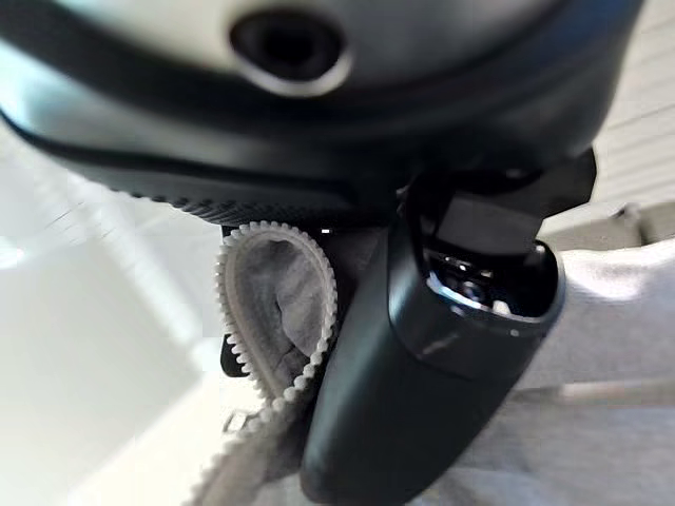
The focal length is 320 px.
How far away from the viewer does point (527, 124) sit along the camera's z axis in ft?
0.18

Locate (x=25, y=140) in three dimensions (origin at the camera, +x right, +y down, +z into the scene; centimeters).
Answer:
(-6.3, -2.4, 6.1)

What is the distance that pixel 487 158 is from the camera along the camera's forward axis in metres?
0.06

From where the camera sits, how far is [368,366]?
2.70 inches

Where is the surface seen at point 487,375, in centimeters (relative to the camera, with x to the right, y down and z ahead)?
(2.8, 2.3, 6.6)

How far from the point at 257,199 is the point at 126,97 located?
27 millimetres

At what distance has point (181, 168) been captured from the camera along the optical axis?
62 mm

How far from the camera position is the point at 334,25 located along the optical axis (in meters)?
0.04

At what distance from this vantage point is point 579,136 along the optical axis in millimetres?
60

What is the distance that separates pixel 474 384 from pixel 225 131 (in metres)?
0.07

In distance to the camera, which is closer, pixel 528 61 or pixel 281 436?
pixel 528 61

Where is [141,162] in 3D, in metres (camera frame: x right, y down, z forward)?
(-0.040, -0.020, 0.061)

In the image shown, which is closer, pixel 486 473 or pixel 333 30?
pixel 333 30

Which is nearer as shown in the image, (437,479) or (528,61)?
(528,61)

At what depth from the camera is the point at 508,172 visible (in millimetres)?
63

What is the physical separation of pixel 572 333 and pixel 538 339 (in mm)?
48

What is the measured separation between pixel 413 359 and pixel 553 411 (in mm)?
62

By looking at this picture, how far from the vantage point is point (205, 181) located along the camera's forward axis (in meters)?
0.06

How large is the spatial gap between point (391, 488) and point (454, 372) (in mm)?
44

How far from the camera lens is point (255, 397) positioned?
0.324 feet

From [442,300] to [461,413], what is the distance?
0.106ft
